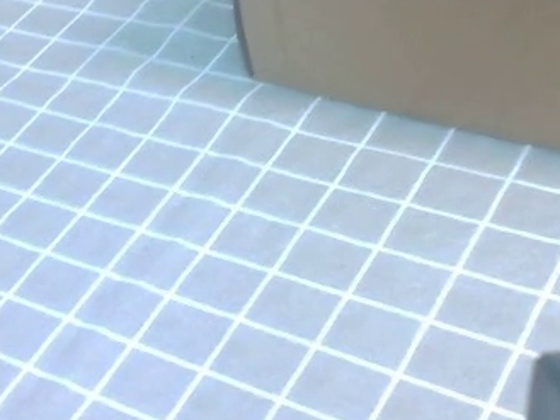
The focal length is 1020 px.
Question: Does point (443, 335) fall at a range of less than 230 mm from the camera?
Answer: No

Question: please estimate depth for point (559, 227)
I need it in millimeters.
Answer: Approximately 593 mm

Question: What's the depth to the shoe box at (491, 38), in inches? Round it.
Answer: Approximately 24 in

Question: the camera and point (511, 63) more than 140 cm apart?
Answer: No

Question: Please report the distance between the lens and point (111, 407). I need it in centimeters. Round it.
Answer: Approximately 55 cm

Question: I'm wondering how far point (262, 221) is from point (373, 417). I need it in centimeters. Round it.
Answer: Approximately 16 cm

